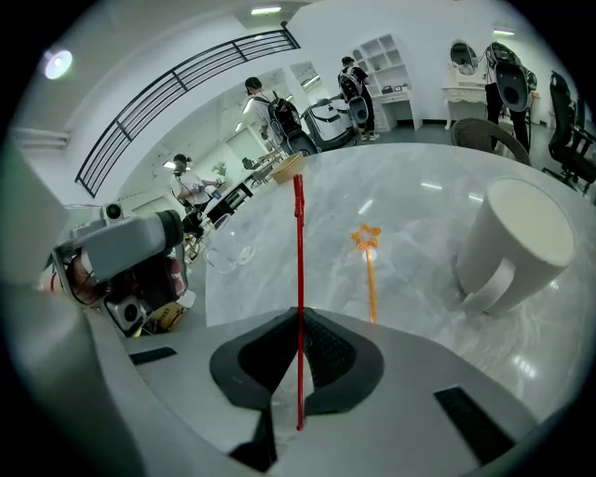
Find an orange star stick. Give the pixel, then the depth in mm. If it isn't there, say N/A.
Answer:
(367, 245), 186 millimeters
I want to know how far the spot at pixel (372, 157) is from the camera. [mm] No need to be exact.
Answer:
About 336 millimeters
